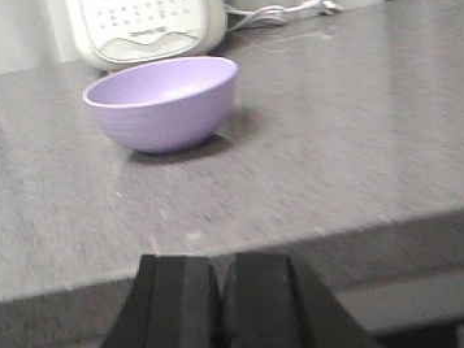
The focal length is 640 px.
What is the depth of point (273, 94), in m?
0.653
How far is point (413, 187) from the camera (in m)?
0.417
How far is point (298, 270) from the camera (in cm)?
10.8
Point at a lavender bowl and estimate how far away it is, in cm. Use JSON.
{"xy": [164, 105], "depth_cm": 49.2}
